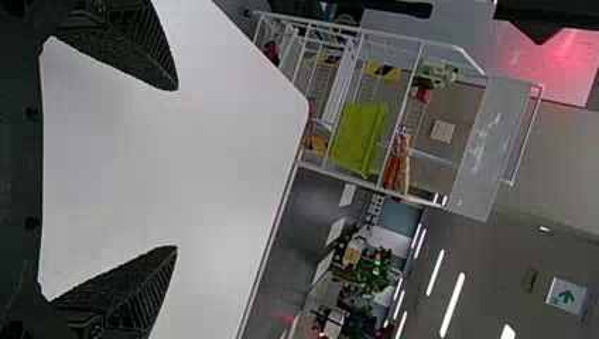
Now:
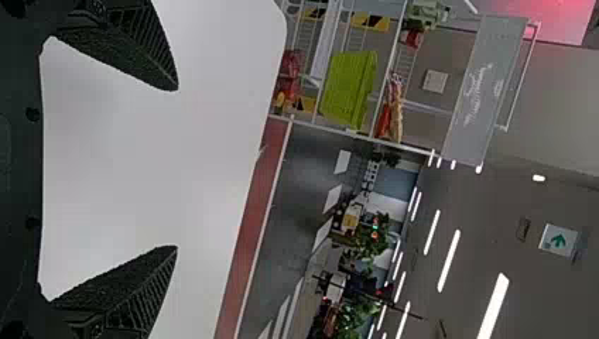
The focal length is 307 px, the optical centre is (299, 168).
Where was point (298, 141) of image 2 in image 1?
[306, 175]
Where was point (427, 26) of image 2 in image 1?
[436, 84]
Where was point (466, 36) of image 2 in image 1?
[475, 90]
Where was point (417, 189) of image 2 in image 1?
[421, 226]
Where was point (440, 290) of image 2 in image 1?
[442, 335]
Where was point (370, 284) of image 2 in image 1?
[370, 324]
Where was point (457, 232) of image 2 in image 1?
[461, 276]
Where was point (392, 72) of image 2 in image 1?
[401, 126]
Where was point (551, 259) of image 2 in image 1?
[559, 315]
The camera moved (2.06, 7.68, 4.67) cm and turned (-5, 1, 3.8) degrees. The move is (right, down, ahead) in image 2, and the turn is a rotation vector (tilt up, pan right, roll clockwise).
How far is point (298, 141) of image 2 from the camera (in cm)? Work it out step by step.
Match in image 1: (306, 175)
Lens distortion: small
With the camera's turn undone = (306, 175) rotated by (5, -1, -3.8) degrees = (300, 148)
Disparity in y = 148 - 141 = 7 px, too small to triangulate
Estimated depth ≈ 368.3 cm
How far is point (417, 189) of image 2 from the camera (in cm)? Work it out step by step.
Match in image 1: (421, 226)
Lens distortion: small
With the camera's turn undone = (421, 226) rotated by (5, -1, -3.8) degrees = (416, 191)
Disparity in y = 191 - 189 = 2 px, too small to triangulate
Estimated depth ≈ 1010.2 cm
